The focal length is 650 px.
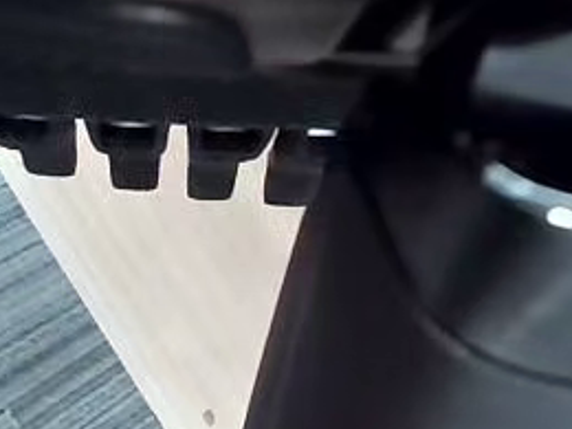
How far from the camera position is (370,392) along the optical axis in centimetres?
5.1

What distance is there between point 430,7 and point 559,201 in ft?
0.058

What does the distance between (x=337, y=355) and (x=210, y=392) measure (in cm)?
57.3

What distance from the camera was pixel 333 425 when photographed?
53mm

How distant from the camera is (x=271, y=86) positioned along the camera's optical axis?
0.223 ft

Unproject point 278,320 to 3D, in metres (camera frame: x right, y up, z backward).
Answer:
(-0.001, -0.012, -0.071)

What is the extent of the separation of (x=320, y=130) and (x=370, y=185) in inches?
1.26

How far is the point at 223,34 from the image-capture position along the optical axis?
0.052 metres

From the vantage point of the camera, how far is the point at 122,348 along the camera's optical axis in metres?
0.610

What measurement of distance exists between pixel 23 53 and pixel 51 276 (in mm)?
597

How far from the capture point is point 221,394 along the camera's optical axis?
1.983 ft

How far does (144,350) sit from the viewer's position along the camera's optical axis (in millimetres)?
594

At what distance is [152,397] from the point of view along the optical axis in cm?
61.1

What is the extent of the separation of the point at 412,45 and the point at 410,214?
1.4 cm

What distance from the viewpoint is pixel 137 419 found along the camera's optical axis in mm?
617

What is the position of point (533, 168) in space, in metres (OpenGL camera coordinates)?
(0.019, 0.003, -0.055)

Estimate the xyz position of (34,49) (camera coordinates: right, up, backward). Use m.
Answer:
(-0.022, 0.014, -0.055)
